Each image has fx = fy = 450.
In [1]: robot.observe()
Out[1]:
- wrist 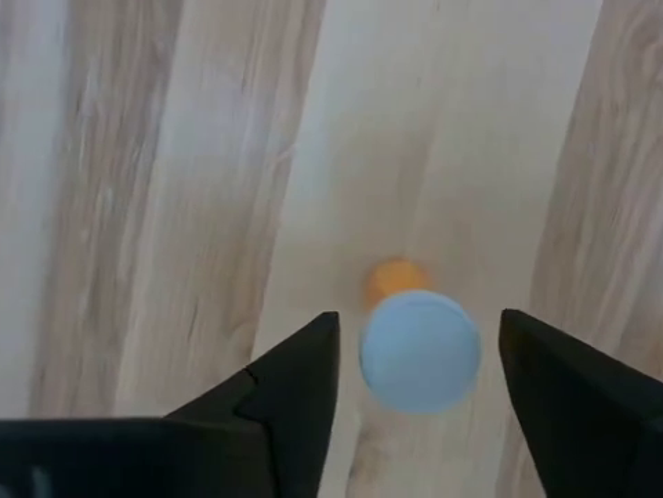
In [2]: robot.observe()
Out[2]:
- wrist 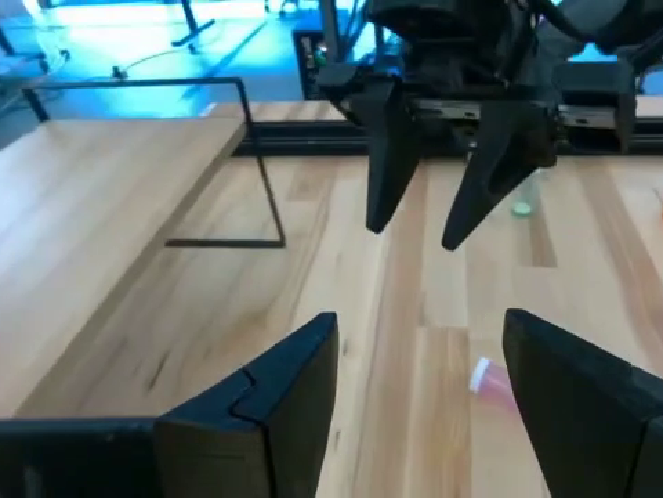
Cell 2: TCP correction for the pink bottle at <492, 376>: 72 millimeters right / 141 millimeters down
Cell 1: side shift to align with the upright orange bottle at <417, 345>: 2 millimeters left
